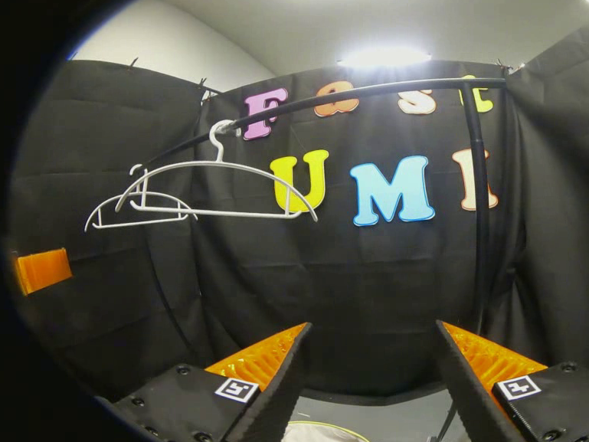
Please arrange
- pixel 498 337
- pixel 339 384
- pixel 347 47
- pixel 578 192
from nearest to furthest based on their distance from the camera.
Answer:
pixel 578 192, pixel 498 337, pixel 339 384, pixel 347 47

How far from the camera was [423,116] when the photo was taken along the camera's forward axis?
95.9 centimetres

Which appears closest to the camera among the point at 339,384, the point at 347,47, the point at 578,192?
the point at 578,192

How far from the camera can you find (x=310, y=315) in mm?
1108

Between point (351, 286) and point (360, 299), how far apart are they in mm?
77

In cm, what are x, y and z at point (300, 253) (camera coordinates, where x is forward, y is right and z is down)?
(114.4, 2.5, 17.4)

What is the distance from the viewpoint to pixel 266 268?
1.20 meters

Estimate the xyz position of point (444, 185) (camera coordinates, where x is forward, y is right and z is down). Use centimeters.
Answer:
(89.9, 63.6, -18.0)

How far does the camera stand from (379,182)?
102.4cm

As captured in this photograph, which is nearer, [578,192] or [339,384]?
[578,192]

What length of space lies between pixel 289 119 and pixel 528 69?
1311 millimetres

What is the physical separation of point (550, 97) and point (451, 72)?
0.60 meters

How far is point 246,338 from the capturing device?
124.4 cm

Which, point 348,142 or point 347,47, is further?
point 347,47

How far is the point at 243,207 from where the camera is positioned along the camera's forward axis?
129.2 cm

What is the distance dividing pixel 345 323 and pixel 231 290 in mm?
632

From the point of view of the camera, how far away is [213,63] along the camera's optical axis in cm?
222.4

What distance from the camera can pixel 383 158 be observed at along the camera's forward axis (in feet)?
3.37

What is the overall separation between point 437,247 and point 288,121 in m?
1.06

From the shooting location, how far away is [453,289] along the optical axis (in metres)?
0.86

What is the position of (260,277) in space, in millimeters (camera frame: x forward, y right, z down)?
(1213, -183, 318)

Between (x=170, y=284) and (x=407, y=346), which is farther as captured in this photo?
(x=170, y=284)

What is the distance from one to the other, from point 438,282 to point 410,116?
902 mm
